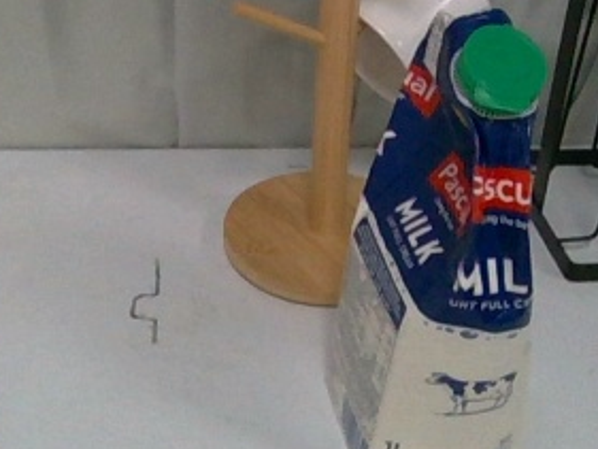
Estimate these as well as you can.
Looking at the spot at pixel (469, 77) and the spot at pixel (571, 152), the one further back is the spot at pixel (571, 152).
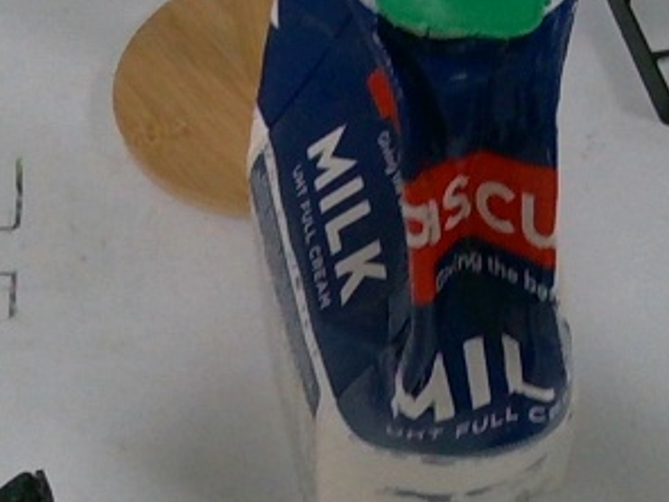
Looking at the spot at pixel (360, 383) and the spot at pixel (416, 48), the one further back is the spot at pixel (360, 383).
